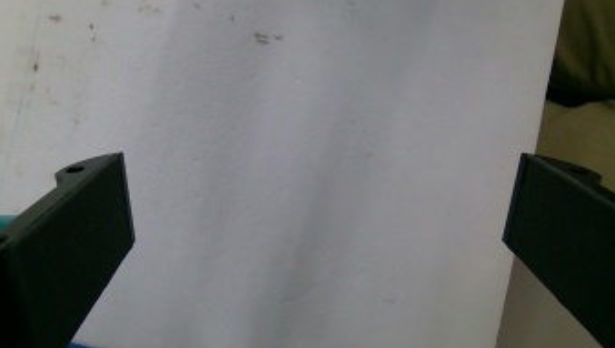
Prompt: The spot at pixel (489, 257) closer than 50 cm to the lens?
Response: Yes.

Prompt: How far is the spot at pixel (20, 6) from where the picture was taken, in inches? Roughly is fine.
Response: 9 in or so.

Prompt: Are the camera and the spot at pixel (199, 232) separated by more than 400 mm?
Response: No.

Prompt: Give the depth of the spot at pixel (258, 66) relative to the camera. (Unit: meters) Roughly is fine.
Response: Estimated at 0.22 m.

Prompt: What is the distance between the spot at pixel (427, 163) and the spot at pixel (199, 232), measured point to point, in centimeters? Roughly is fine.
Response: Best guess: 13 cm.

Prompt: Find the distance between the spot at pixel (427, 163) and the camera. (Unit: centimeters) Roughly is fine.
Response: That's 23 cm.

